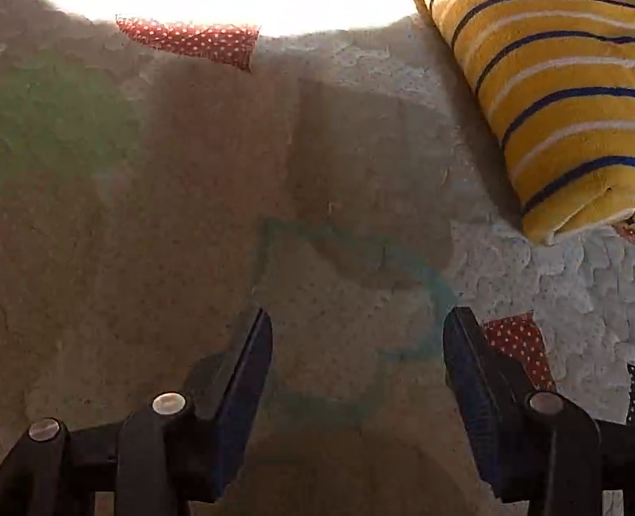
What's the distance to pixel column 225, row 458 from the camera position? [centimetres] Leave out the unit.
7.9
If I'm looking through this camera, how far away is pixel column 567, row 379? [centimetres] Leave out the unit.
19.1
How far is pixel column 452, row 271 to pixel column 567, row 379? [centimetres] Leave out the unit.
8.4
